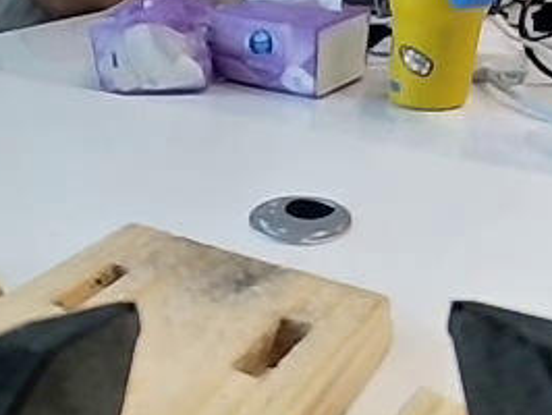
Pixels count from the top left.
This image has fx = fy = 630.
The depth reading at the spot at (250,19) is 59.4 cm.
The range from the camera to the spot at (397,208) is 36.9 cm.
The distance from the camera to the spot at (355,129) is 49.9 cm.
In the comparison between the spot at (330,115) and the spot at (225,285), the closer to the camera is the spot at (225,285).
